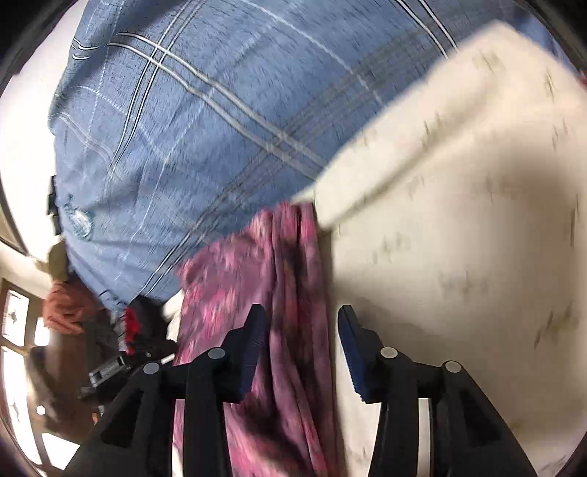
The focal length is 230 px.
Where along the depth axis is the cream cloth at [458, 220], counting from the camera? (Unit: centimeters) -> 10.9 cm
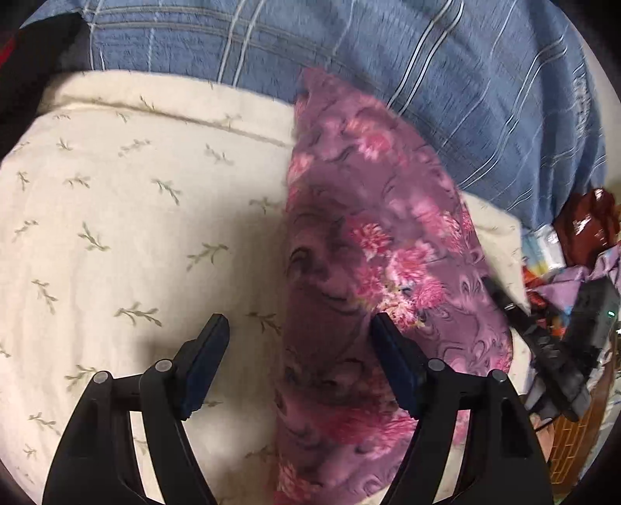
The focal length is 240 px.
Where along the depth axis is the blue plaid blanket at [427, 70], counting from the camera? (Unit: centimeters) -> 15.1 cm
